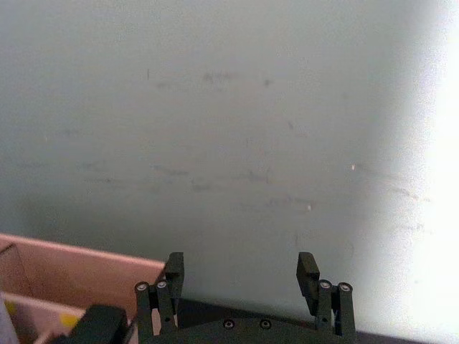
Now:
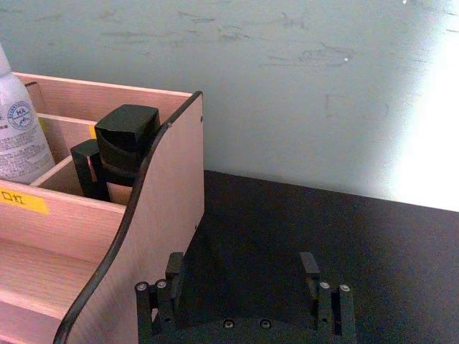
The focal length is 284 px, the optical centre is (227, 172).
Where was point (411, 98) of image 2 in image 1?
[372, 239]
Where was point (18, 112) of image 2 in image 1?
out of view
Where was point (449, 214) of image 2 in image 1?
out of view
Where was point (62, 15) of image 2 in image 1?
[48, 164]
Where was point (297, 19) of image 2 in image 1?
[262, 176]
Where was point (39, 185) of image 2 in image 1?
out of view
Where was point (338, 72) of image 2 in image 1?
[303, 217]
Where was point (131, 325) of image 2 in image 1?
out of view
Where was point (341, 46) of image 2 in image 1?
[302, 197]
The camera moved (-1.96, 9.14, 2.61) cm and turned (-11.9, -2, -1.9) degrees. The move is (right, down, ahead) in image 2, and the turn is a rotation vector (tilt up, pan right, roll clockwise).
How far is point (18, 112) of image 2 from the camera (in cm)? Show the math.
Same point in image 1: out of view, so can't triangulate
Estimated depth ≈ 17.9 cm
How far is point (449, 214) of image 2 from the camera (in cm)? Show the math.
Same point in image 1: out of view, so can't triangulate
Estimated depth ≈ 32.5 cm
